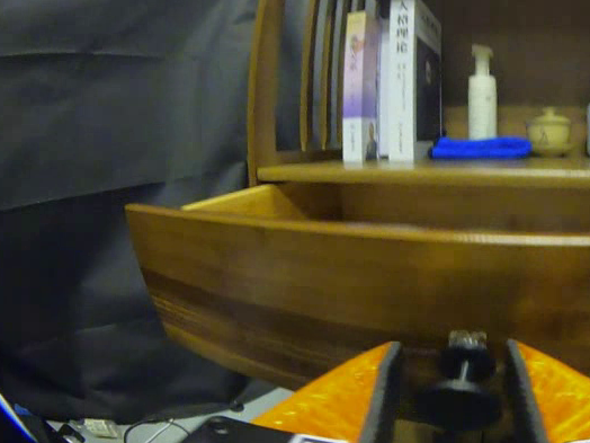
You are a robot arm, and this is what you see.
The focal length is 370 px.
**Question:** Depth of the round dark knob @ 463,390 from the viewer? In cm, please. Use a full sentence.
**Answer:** The round dark knob @ 463,390 sits 11.3 cm from the camera.

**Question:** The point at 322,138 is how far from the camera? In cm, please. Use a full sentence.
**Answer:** Seen from the camera, the point at 322,138 lies at a depth of 52.5 cm.

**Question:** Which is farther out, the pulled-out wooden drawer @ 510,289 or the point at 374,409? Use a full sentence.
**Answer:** Between the pulled-out wooden drawer @ 510,289 and the point at 374,409, the object deeper in the scene is the pulled-out wooden drawer @ 510,289.

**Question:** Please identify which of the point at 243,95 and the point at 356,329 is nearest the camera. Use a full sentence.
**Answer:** The point at 243,95 and the point at 356,329 differ in depth, and the closer of them is the point at 356,329.

